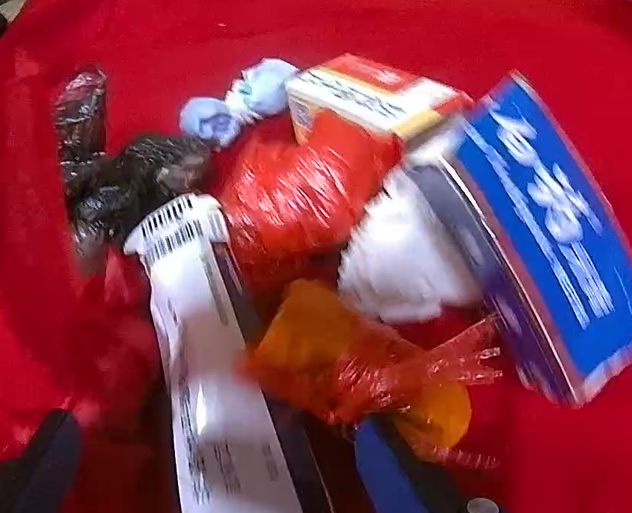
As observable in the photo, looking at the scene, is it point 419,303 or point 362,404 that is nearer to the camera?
point 362,404

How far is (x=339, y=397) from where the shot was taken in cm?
10.9

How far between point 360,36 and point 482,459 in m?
0.224

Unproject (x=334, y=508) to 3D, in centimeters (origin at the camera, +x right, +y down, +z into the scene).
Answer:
(0.7, 6.2, 10.3)

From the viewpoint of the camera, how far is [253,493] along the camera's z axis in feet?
0.321

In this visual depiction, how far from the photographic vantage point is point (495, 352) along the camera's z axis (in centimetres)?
12.5

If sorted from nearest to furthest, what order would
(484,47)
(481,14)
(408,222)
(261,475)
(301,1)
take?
1. (261,475)
2. (408,222)
3. (484,47)
4. (481,14)
5. (301,1)

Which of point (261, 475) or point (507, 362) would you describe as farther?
point (507, 362)

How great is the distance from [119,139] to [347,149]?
13.7 centimetres

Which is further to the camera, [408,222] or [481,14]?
[481,14]

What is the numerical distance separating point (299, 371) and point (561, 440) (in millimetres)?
81

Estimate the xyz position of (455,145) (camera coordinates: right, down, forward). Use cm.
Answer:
(3.6, -2.8, 11.0)

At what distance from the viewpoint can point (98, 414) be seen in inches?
4.22

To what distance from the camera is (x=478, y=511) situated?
0.072 metres

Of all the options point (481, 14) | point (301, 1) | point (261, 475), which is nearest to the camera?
point (261, 475)

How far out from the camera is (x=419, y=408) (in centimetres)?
11.1

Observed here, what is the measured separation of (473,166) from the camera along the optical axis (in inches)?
4.29

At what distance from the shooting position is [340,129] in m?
0.139

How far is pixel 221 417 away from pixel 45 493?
0.152 ft

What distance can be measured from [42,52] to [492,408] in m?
0.409

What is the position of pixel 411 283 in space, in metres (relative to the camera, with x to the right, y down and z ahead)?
(0.027, 0.007, 0.127)

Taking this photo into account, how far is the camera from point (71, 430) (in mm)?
87
